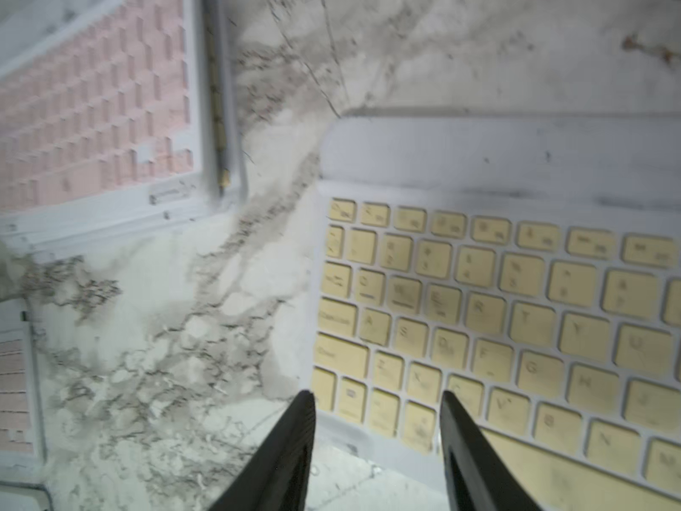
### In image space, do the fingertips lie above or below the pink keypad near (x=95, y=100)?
below

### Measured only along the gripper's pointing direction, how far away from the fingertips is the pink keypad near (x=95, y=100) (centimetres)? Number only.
12.8

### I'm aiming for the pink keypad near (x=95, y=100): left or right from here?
left

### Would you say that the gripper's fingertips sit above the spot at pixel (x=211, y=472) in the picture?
yes

